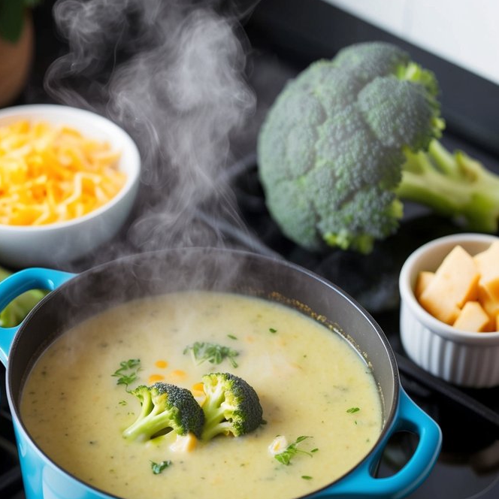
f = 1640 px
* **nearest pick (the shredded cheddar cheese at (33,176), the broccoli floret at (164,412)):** broccoli floret
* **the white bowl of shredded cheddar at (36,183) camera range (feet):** 4.0
